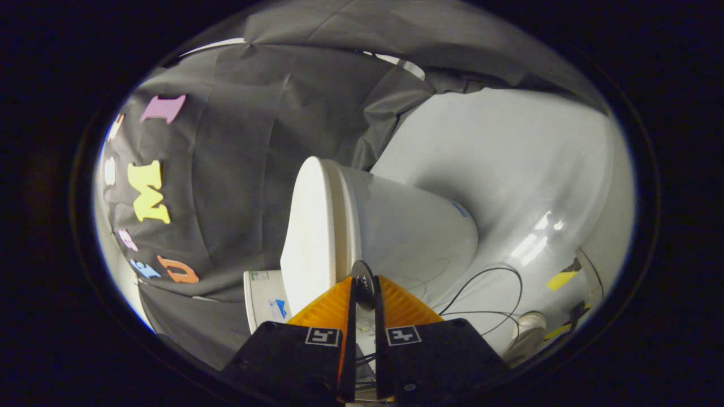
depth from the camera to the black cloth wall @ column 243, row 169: 57 cm
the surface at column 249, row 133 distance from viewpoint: 51 cm
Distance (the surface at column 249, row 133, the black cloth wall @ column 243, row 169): 16 cm
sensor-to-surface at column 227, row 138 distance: 47 cm
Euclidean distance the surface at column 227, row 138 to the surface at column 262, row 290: 61 cm
